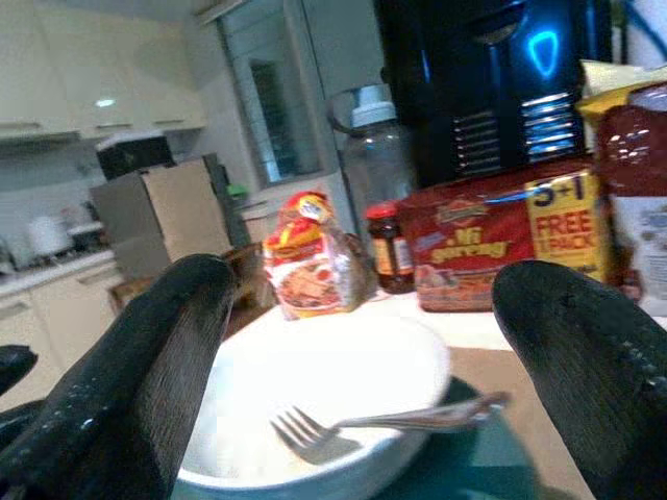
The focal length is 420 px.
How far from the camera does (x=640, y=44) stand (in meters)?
0.45

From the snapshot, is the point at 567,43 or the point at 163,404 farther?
the point at 567,43

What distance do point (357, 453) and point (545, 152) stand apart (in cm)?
48.0

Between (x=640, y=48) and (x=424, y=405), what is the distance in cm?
47.6

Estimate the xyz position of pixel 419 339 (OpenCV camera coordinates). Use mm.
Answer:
(49, 54, 237)

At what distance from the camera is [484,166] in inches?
22.07

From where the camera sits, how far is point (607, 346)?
6.3 centimetres

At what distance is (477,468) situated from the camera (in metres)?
0.18

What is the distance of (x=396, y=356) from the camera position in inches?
9.78

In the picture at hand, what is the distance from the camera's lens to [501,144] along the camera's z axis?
0.54 metres

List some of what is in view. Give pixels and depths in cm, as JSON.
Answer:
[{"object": "white cap", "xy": [374, 113], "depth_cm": 53.0}]

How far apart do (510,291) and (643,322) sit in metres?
0.03

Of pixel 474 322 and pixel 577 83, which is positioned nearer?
pixel 474 322

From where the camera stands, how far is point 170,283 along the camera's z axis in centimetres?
7.7

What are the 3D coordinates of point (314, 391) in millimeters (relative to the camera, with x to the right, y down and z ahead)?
(-12, 99, 281)

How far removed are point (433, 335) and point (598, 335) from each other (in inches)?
6.77

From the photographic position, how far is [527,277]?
0.285 feet
